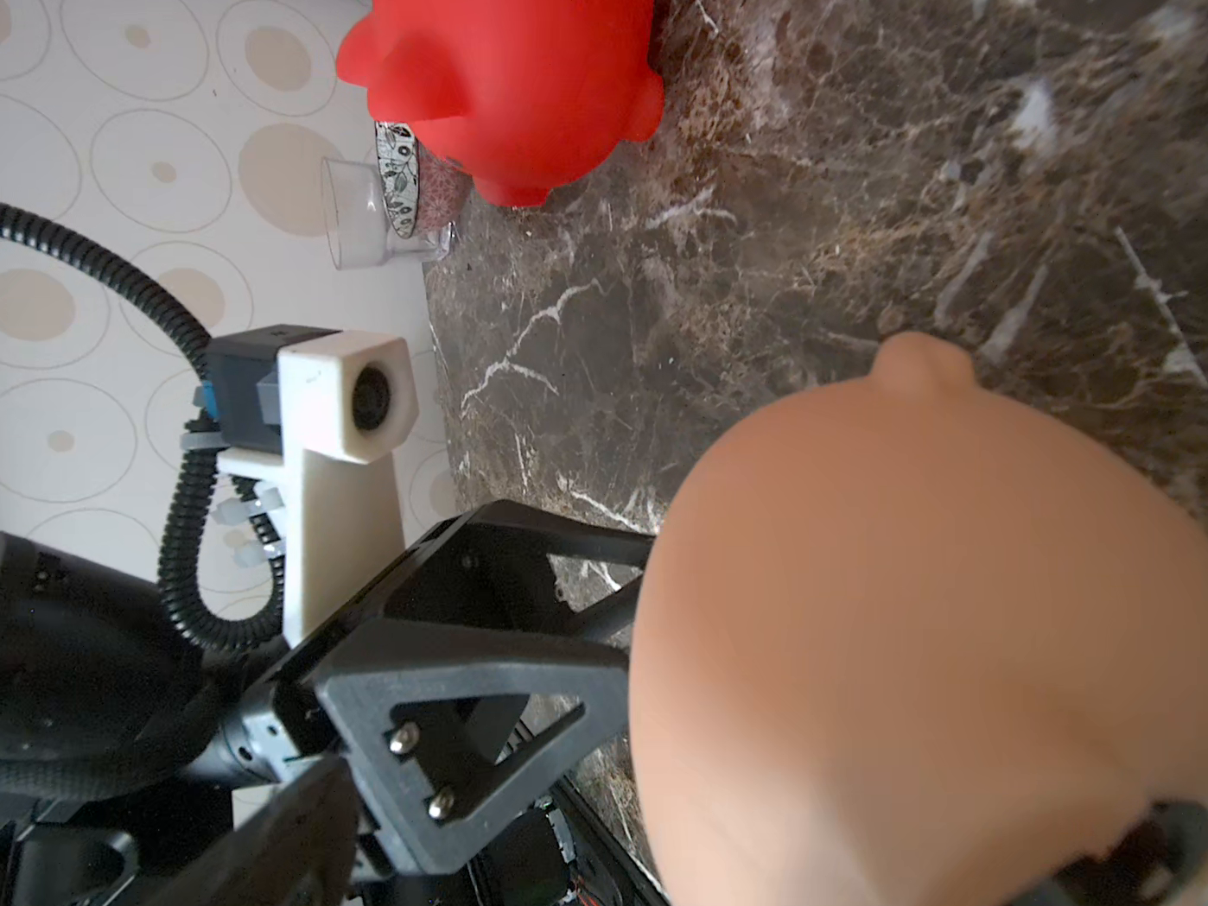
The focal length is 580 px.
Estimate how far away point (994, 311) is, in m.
0.145
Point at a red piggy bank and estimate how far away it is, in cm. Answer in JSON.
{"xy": [496, 51], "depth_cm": 19.3}
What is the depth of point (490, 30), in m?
0.190
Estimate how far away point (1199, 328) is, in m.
0.114
